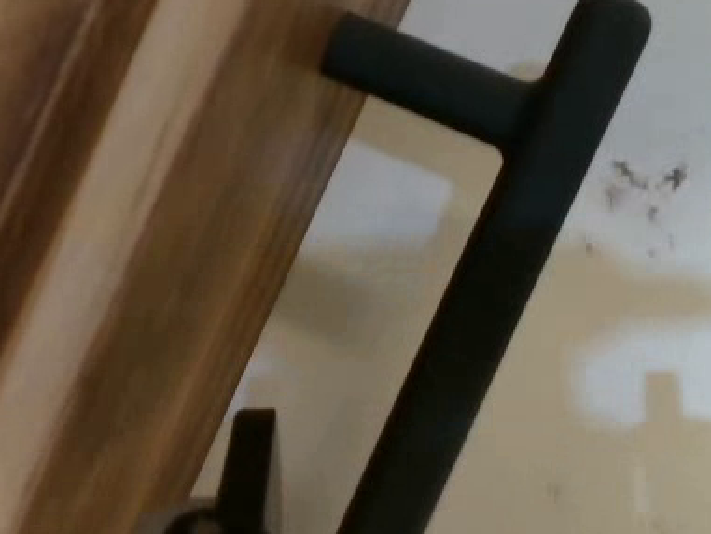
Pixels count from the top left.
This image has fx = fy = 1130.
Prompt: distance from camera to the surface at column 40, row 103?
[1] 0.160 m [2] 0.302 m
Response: [1] 0.160 m

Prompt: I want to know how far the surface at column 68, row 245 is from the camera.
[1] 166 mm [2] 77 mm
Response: [1] 166 mm

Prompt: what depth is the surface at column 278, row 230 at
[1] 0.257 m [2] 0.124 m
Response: [1] 0.257 m

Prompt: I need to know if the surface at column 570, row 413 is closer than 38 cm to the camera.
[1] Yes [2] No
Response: [1] Yes

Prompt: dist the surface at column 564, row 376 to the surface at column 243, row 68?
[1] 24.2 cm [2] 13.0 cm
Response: [2] 13.0 cm

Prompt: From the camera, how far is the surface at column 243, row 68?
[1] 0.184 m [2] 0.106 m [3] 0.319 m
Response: [1] 0.184 m

